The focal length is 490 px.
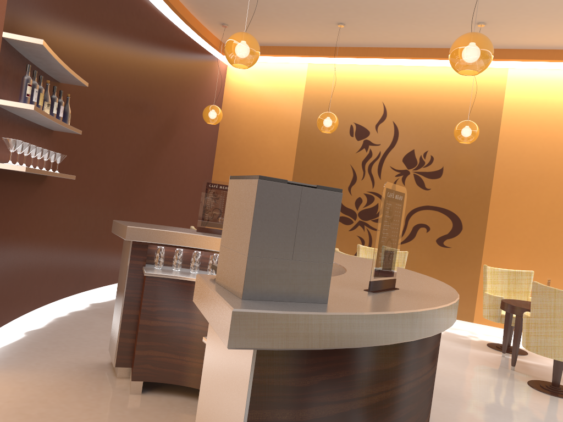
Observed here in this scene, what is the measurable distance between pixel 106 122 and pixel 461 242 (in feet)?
17.0

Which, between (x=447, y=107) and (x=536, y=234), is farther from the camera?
(x=447, y=107)

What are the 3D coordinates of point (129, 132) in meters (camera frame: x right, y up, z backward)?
(-1.94, 1.00, -6.24)

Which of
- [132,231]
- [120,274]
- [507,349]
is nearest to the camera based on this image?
[132,231]

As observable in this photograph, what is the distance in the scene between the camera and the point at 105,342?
4.27 metres

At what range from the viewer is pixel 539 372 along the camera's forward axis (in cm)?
524

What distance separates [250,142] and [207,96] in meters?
1.06

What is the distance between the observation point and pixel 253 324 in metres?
1.20

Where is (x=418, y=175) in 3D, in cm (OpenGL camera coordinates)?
(212, 55, -752)

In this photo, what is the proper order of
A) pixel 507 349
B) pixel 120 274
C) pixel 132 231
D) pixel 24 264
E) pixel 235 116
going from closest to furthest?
1. pixel 132 231
2. pixel 120 274
3. pixel 24 264
4. pixel 507 349
5. pixel 235 116

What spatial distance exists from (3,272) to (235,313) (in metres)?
3.40

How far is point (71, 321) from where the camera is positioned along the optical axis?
474cm

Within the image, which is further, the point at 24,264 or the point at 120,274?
the point at 24,264

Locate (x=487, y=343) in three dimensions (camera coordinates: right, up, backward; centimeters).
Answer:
(270, -173, -638)

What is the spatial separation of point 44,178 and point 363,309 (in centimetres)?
389

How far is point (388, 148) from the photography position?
7.70m

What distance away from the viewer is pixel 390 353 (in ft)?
5.07

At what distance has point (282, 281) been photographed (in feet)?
4.48

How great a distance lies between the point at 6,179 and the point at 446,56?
593 cm

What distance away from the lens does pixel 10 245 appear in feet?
12.9

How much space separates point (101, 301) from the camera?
226 inches

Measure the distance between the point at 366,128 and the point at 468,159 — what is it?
162 centimetres

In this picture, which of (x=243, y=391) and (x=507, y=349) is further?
(x=507, y=349)
